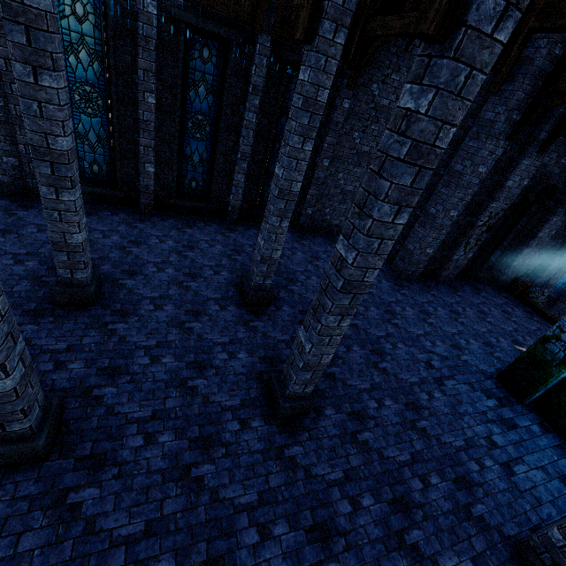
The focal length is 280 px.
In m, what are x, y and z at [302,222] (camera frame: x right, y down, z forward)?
(0.84, -2.57, 11.99)

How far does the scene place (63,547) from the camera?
3.26 metres

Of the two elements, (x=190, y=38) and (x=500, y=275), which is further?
(x=500, y=275)

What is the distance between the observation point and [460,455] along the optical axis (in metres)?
5.63

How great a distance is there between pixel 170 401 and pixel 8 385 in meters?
2.37

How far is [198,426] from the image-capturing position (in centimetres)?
472

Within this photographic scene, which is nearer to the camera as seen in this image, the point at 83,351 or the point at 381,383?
the point at 83,351

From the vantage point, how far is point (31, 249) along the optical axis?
6961 mm

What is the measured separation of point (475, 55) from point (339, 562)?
5.88 meters

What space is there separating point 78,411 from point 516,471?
26.9 feet

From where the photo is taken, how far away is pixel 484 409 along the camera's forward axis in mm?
6809

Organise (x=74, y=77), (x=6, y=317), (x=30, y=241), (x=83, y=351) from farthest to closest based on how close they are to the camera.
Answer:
(x=74, y=77)
(x=30, y=241)
(x=83, y=351)
(x=6, y=317)

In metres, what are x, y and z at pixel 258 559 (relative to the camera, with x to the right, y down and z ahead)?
(-0.31, 3.55, 3.63)

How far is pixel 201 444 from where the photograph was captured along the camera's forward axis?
14.8 feet

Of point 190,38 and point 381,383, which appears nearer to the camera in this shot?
point 381,383

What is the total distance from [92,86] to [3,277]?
5698 millimetres

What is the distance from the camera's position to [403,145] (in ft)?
8.87

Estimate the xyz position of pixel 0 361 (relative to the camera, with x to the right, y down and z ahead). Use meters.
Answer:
(-2.79, 0.77, 2.79)

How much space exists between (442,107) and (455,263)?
34.5 feet

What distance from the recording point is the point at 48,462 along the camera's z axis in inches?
151

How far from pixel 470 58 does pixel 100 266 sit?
26.0ft

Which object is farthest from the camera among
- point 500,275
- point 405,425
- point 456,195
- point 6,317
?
point 500,275

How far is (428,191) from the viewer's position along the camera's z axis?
1044 centimetres
